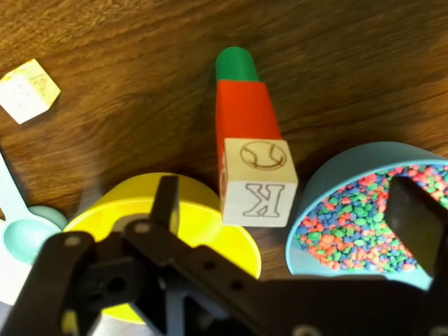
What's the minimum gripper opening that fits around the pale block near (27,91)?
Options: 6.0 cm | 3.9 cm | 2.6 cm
3.9 cm
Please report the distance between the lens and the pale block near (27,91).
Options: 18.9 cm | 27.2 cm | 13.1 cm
27.2 cm
